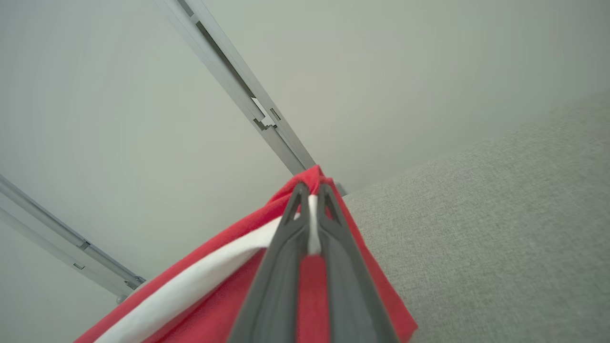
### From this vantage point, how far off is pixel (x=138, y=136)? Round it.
About 66 centimetres from the camera.

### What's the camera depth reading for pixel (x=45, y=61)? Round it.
That's 57 centimetres.

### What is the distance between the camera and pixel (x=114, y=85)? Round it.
Estimated at 59 centimetres.

